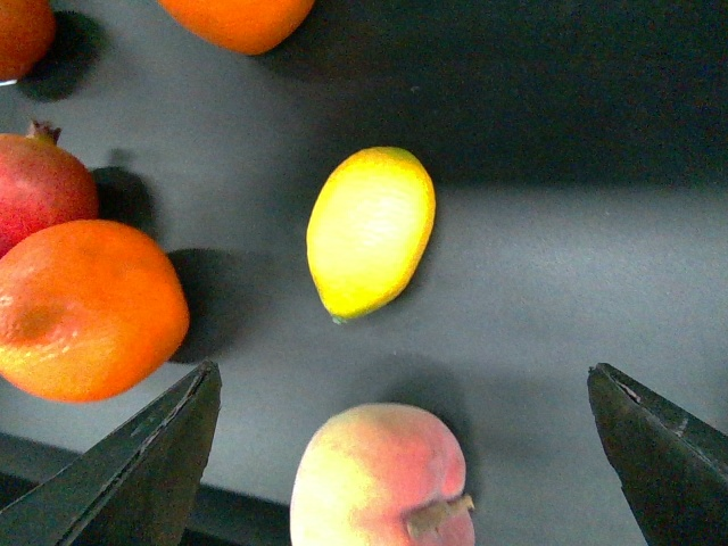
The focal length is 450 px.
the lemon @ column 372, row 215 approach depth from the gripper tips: 111mm
